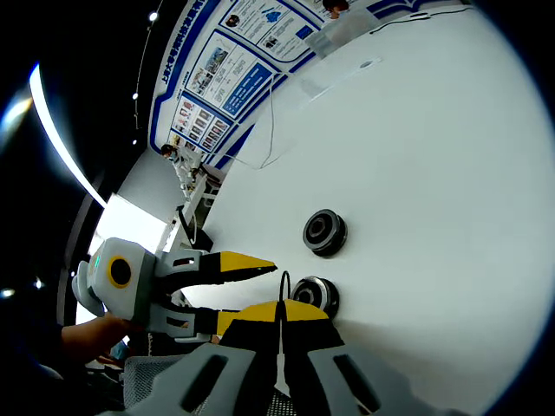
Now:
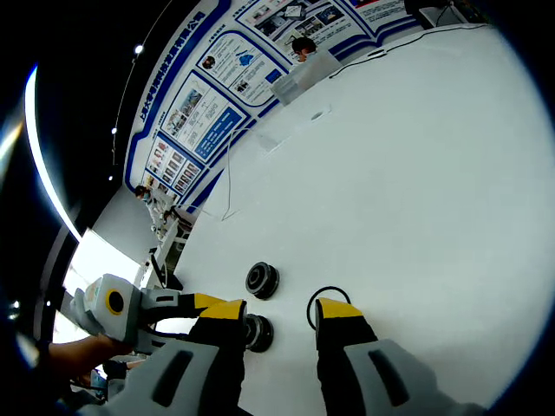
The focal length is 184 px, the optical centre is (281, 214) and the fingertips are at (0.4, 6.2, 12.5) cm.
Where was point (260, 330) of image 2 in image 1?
[327, 297]
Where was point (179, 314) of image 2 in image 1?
[202, 280]
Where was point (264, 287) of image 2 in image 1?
[331, 241]
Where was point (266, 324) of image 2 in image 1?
[333, 289]
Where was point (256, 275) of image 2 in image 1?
[319, 225]
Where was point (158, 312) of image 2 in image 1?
[175, 279]
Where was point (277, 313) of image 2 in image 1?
[347, 275]
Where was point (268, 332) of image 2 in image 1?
[336, 299]
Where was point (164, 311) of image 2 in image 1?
[183, 278]
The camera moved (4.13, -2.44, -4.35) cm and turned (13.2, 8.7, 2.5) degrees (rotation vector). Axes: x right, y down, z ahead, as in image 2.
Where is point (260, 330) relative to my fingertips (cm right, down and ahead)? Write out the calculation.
Match in image 1: (327, 297)
Lens distortion: too large to triangulate
Depth ≈ 15.5 cm
Right of the camera ≈ -2.0 cm
Down from the camera ≈ 11.5 cm
From the fingertips = (right, down, depth) − fingertips = (-2.0, 11.5, 15.5) − (0.4, 6.2, 12.5) = (-2.4, 5.3, 3.0) cm
Between the fingers? no
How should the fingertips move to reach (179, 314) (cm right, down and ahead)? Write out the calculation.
Match in image 1: (202, 280)
Lens distortion: too large to triangulate
Depth ≈ 16.8 cm
Right of the camera ≈ -11.9 cm
Down from the camera ≈ 11.7 cm
From the fingertips = (right, down, depth) − fingertips = (-11.9, 11.7, 16.8) − (0.4, 6.2, 12.5) = (-12.3, 5.5, 4.3) cm
Between the fingers? no
